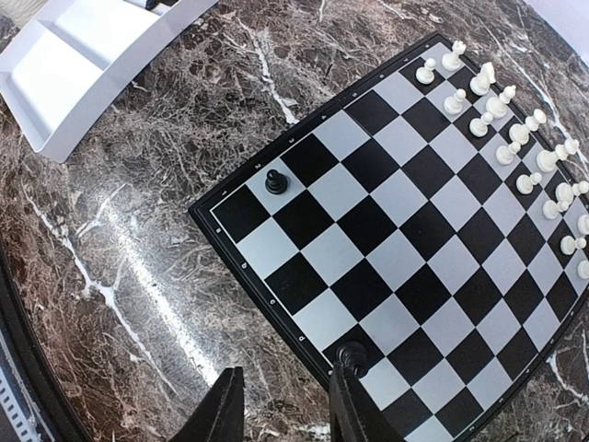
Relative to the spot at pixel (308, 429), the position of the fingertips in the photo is higher.
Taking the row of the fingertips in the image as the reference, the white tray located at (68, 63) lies above it.
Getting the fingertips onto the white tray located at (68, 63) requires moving 27 cm to the left, 14 cm up and 29 cm forward.
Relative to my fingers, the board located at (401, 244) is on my right.
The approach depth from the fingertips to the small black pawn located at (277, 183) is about 14 cm.
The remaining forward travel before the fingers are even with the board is 12 cm.
